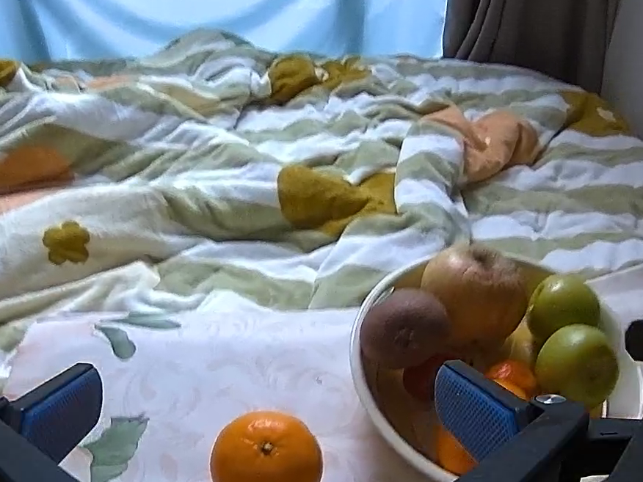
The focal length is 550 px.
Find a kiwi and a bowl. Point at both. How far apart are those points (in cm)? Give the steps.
Kiwi: pixel (407, 326), depth ≈ 29.0 cm
Bowl: pixel (407, 422), depth ≈ 29.7 cm
Offset across the image ≈ 5.8 cm
Depth offset = 29.7 − 29.0 = 0.7 cm
Total distance = √(offset across the image² + depth offset²) = √(5.8² + 0.7²) = 5.8 cm
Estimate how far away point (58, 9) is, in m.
1.362
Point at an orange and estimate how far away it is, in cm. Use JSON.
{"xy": [265, 458], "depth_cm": 25.3}
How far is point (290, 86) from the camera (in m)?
1.099
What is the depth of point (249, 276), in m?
0.686
